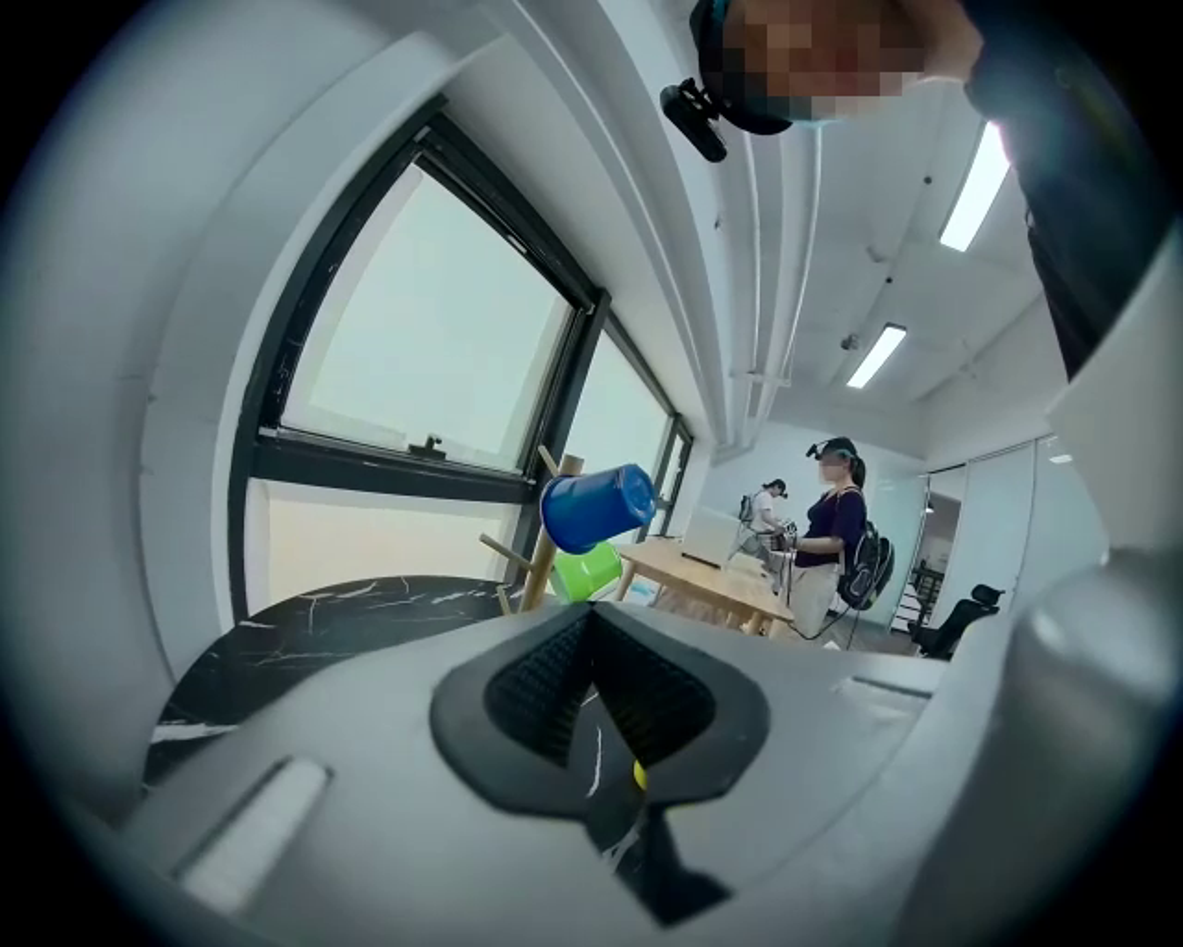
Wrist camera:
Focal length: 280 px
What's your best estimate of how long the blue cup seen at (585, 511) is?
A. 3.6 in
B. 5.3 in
A
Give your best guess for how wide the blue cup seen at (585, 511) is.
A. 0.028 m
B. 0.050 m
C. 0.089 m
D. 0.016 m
B
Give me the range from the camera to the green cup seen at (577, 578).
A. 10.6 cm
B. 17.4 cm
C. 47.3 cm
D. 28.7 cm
D
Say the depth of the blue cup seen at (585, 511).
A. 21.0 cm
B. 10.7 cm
A
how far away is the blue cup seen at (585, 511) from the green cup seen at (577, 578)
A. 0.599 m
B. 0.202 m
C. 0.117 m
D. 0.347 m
C
